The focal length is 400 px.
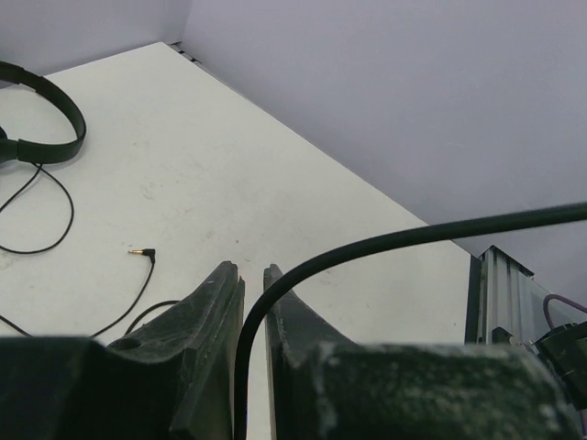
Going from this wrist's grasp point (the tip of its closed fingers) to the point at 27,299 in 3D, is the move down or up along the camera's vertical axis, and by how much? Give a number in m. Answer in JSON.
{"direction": "down", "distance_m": 0.053}

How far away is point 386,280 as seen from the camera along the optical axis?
584 millimetres

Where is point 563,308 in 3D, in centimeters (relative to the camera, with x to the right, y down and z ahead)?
(49.9, 16.4, 76.6)

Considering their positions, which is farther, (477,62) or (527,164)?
(527,164)

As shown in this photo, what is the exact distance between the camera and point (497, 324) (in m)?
0.643

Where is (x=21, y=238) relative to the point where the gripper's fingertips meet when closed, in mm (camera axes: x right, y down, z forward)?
(-252, 0, 222)

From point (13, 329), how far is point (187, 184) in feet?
0.884

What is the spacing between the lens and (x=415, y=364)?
3.3 centimetres

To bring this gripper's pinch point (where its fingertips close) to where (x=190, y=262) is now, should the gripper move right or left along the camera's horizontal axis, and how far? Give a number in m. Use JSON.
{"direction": "left", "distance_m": 0.102}

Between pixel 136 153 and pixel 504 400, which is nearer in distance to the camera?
pixel 504 400

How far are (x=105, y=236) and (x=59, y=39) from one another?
316 millimetres

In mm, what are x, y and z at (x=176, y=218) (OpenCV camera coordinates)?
(-144, -2, 478)

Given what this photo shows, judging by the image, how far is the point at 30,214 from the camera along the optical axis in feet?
1.280

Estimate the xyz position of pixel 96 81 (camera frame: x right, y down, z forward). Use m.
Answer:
(-0.296, -0.209, 0.576)

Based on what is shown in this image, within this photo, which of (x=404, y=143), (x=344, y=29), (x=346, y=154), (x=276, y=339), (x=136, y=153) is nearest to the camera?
(x=276, y=339)

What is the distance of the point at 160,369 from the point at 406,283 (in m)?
0.589

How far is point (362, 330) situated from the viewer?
0.501 metres

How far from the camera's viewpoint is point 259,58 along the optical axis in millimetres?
765

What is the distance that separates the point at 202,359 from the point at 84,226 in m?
0.398

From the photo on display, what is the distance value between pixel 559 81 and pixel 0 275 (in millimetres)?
760

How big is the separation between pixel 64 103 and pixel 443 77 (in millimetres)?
576

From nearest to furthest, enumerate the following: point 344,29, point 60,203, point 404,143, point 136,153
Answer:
1. point 60,203
2. point 136,153
3. point 344,29
4. point 404,143

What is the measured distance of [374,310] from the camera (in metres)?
0.533

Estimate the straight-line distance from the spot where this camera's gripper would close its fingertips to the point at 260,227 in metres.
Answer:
0.388

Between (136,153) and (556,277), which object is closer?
(136,153)

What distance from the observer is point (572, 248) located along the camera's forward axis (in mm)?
737

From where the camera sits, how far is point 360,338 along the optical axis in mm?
490
